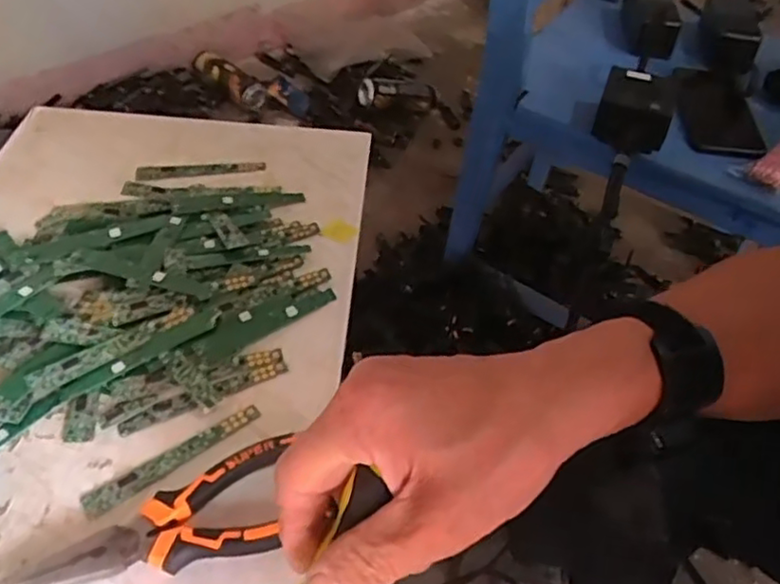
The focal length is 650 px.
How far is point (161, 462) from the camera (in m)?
0.37
